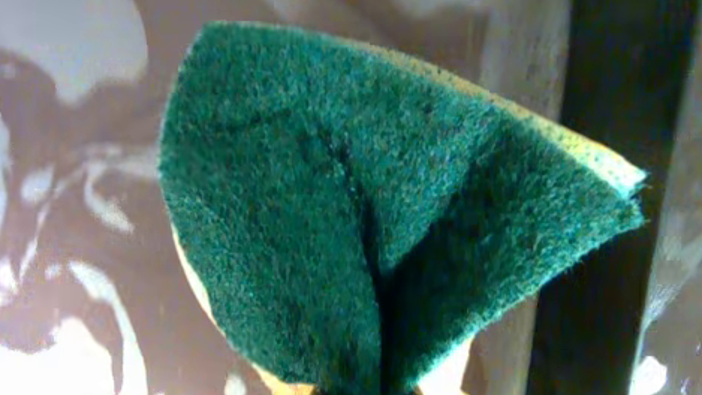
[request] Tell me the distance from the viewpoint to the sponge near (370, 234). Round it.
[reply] approx. 8 centimetres
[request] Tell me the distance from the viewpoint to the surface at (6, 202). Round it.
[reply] approx. 12 centimetres
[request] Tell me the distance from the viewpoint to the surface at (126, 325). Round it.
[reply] approx. 13 centimetres
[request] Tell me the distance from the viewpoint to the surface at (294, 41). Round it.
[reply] approx. 8 centimetres
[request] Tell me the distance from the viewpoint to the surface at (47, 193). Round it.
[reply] approx. 12 centimetres
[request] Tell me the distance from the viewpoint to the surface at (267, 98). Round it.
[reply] approx. 8 centimetres
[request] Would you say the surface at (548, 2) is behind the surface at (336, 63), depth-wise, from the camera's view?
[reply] yes
